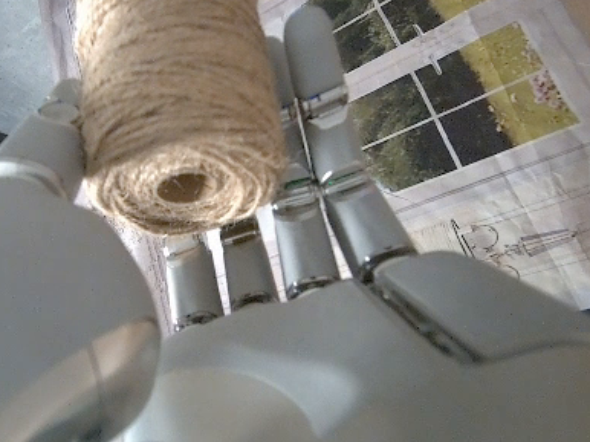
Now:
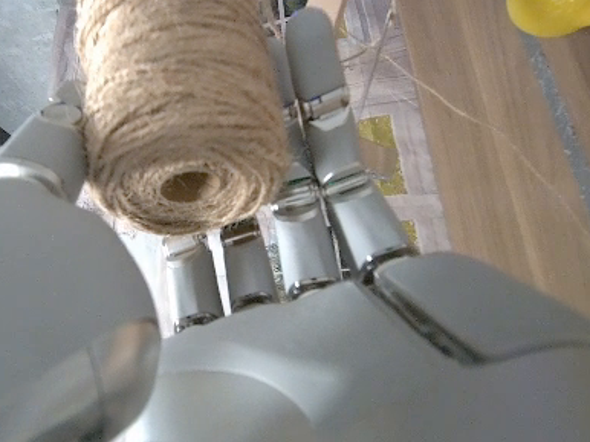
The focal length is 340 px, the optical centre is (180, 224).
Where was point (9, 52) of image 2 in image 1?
[5, 55]
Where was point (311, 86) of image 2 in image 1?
moved
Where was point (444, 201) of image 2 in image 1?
out of view
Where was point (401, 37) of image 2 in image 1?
out of view
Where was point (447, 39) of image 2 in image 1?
out of view
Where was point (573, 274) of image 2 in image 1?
out of view
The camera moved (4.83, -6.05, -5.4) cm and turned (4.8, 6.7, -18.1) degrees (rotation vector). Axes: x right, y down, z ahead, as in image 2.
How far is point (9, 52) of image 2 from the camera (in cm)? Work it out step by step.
In image 1: (5, 55)
Lens distortion: small, but non-square pixels can throw off triangulation
Depth ≈ 122.0 cm
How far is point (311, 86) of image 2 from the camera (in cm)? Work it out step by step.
In image 1: it moved, so can't triangulate
Depth ≈ 10.4 cm
